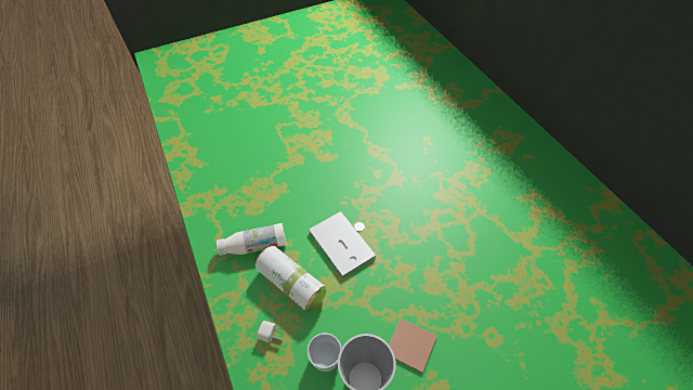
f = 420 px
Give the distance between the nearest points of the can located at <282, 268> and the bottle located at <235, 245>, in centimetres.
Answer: 0.8
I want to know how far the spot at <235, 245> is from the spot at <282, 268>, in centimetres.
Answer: 11.0
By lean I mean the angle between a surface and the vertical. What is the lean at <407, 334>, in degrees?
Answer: 90
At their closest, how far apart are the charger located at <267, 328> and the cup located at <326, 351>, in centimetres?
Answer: 5.3
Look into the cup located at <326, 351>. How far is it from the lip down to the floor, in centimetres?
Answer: 3.2
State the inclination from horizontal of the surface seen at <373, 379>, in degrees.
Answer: 0
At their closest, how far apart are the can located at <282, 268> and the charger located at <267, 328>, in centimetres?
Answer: 4.9
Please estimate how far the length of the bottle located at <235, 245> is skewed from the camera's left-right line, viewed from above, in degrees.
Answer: 14
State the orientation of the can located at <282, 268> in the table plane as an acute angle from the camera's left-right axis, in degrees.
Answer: 40
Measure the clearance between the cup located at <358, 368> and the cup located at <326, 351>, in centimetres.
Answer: 1.3
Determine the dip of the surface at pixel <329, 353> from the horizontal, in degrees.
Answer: 0
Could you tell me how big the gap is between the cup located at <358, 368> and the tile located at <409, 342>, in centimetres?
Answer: 2.3
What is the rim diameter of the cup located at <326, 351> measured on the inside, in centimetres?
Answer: 5.1
